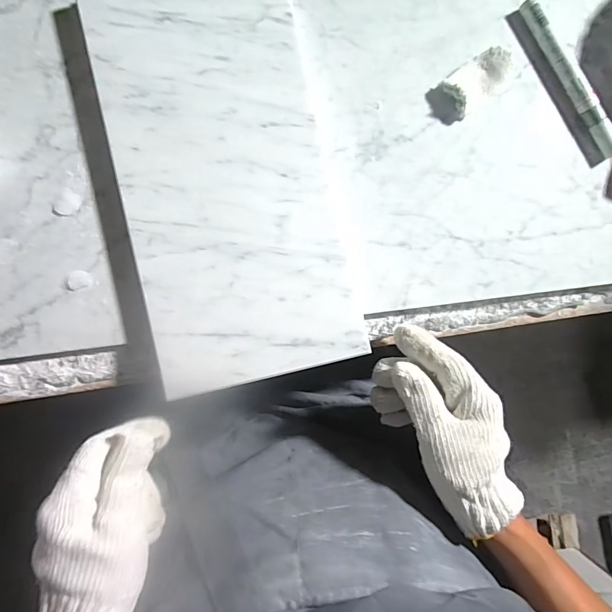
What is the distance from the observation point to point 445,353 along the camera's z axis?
316 mm

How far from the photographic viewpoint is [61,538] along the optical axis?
24.1 cm

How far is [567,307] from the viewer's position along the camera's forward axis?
14.54 inches

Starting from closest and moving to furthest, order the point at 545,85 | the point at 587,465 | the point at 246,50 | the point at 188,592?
the point at 188,592 → the point at 246,50 → the point at 545,85 → the point at 587,465

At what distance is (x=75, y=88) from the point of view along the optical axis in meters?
0.318

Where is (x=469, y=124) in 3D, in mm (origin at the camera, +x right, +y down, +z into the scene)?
(133, -148, 346)

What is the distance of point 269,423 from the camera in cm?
40.9

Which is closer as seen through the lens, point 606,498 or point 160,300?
point 160,300

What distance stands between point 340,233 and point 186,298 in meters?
0.121

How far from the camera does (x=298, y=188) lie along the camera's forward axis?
1.017 ft

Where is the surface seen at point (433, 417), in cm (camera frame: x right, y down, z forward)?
(9.1, 8.0, 30.2)

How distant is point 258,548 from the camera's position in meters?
0.285

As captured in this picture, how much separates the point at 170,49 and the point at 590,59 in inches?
13.67

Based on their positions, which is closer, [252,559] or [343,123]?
[252,559]

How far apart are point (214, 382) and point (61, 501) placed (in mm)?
112

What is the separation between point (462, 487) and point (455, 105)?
0.292m

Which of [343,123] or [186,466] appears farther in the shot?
[186,466]

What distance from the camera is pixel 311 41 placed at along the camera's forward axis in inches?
13.13

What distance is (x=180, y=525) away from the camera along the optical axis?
1.064 ft

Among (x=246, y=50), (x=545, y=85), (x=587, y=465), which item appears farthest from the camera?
(x=587, y=465)

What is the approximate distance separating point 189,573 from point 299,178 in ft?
0.941

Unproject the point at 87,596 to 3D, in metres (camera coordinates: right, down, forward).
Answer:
(-0.125, 0.166, 0.241)

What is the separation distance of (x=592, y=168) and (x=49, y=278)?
17.45 inches
